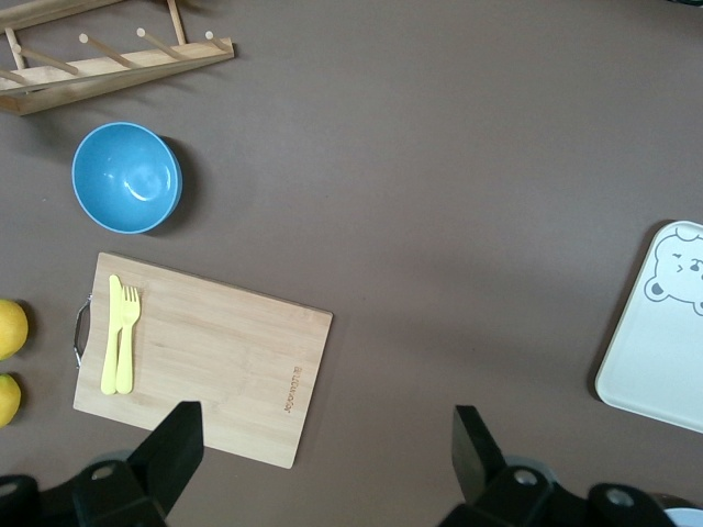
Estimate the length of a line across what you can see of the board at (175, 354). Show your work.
True size ~ 32.6 cm
Endpoints: (89, 331), (313, 392)
Size in pixels = sqrt((313 - 89)**2 + (392 - 331)**2) = 232 px
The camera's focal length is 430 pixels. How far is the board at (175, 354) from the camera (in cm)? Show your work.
Distance = focal length * true size / size in pixels = 430 * 32.6 / 232 = 60.4 cm
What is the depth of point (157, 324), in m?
0.587
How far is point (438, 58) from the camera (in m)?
0.536
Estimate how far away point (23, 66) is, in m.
0.555
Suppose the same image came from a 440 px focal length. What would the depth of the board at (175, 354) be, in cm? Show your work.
Distance = focal length * true size / size in pixels = 440 * 32.6 / 232 = 61.8 cm
